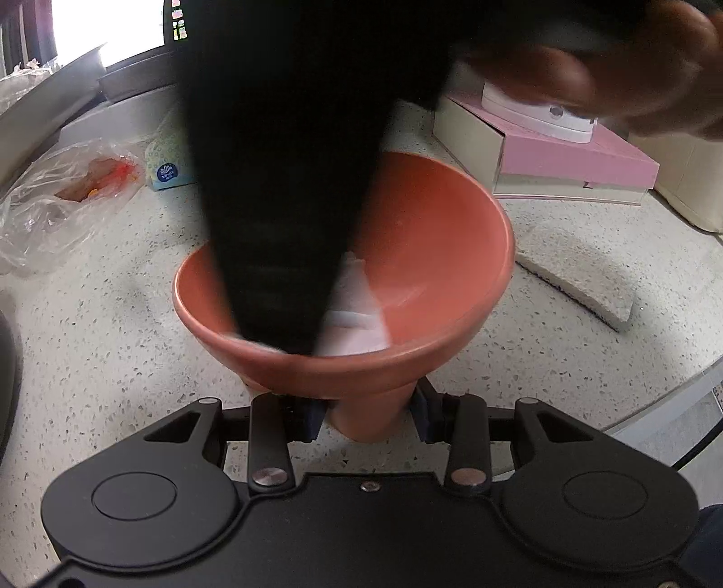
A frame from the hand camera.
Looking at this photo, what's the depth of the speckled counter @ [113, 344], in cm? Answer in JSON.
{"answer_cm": 18.3}
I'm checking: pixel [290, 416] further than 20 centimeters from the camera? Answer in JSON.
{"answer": false}
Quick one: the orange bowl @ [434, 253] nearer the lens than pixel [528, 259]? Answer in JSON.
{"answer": true}
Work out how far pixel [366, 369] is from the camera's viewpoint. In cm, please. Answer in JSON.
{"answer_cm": 7.8}
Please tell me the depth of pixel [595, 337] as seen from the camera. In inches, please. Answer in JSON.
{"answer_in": 7.9}
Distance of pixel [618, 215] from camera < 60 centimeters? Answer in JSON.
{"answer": true}
